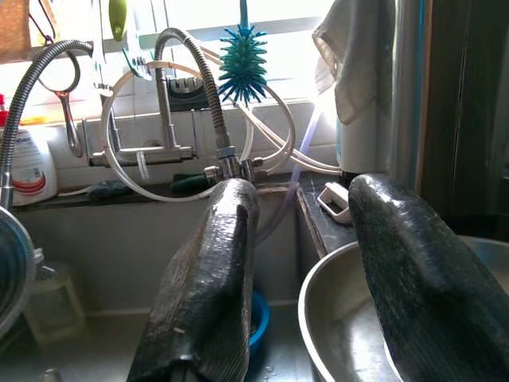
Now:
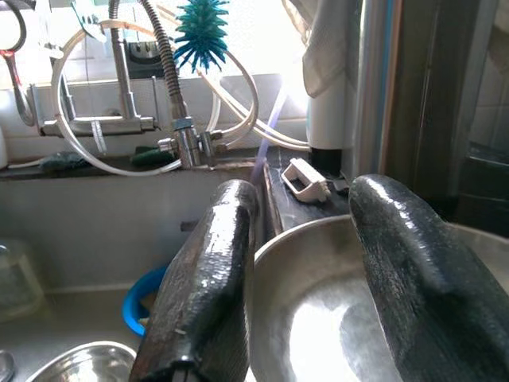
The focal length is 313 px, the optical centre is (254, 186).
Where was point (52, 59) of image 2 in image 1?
[102, 97]
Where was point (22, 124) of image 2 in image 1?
[72, 156]
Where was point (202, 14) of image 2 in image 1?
[244, 55]
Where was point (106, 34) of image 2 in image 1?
[152, 74]
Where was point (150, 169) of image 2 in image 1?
[189, 195]
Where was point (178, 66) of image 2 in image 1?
[221, 101]
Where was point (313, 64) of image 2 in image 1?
[345, 93]
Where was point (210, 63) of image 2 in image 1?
[250, 97]
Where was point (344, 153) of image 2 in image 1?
hidden
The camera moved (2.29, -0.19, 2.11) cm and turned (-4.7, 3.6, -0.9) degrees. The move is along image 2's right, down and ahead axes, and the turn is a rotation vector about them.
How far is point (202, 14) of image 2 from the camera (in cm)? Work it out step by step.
In image 1: (244, 55)
Lens distortion: small
Corrected for the turn = (244, 55) rotated by (4.7, -3.6, 0.9) degrees = (226, 23)
Disparity in x = 226 − 202 = 24 px
Pixels from centre = 226 − 254 = -28 px
Depth = (focal length × move right − pixels from centre × move ahead) / disparity = (313 × 2.29 − (-28) × 2.11) / 24 = (716.77 − (-59.08)) / 24 = 775.85 / 24 = 32.3 cm
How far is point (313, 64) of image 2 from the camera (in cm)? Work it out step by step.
In image 1: (345, 93)
Lens distortion: small
Corrected for the turn = (345, 93) rotated by (4.7, -3.6, 0.9) degrees = (328, 67)
Disparity in x = 328 − 313 = 15 px
Pixels from centre = 328 − 254 = 74 px
Depth = (focal length × move right − pixels from centre × move ahead) / disparity = (313 × 2.29 − 74 × 2.11) / 15 = (716.77 − 156.14) / 15 = 560.63 / 15 = 37.4 cm
